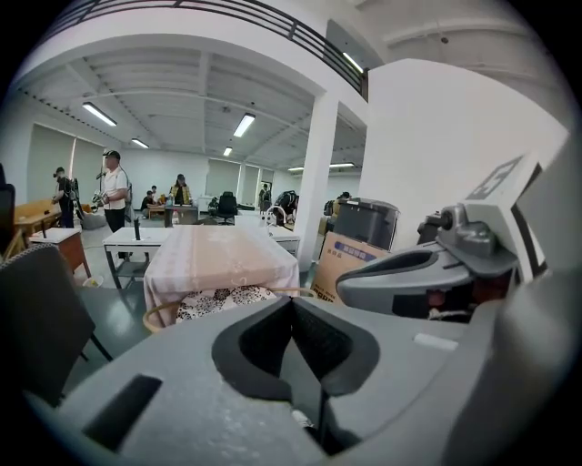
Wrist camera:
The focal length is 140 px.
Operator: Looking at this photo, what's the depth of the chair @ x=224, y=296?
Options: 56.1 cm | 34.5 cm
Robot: 56.1 cm
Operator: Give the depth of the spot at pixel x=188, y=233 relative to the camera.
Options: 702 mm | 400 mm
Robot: 702 mm
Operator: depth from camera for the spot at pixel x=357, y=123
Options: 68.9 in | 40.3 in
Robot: 68.9 in
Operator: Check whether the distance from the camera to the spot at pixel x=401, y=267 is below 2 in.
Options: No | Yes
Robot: No
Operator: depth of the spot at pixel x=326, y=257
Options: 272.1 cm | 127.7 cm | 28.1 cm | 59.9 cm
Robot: 127.7 cm
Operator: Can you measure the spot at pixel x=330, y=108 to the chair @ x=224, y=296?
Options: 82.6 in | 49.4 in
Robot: 82.6 in
